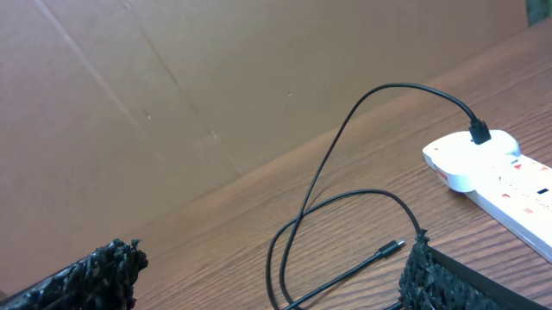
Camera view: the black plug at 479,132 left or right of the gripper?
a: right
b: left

a

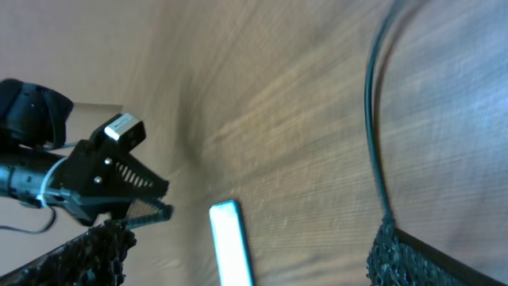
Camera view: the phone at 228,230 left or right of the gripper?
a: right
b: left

b

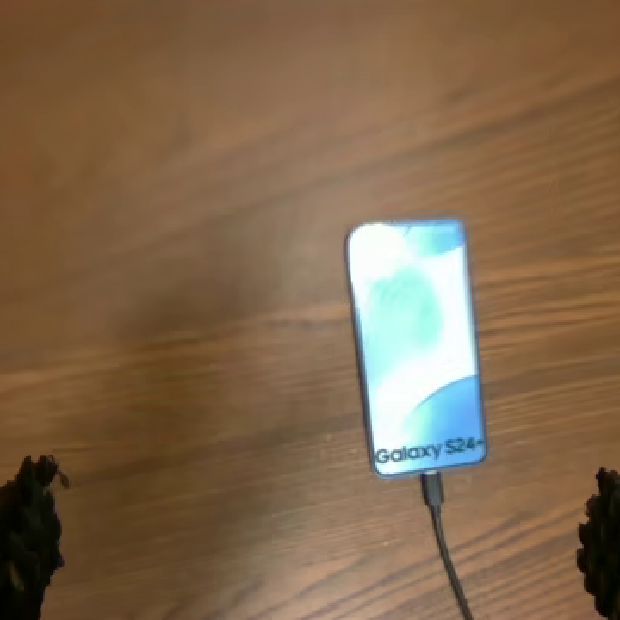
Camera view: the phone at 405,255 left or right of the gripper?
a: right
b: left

a

